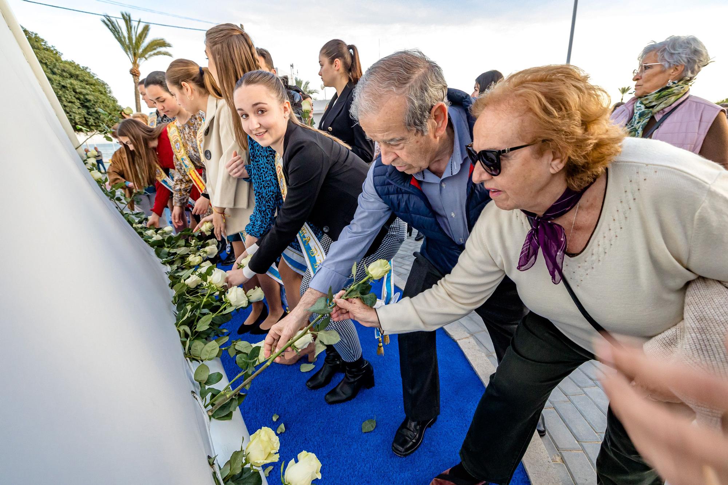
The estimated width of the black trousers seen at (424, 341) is 1.3 ft.
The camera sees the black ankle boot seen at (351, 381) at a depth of 5.6 ft.
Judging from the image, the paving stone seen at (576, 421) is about 0.6 ft long.
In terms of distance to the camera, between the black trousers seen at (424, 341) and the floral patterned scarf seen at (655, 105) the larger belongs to the floral patterned scarf.
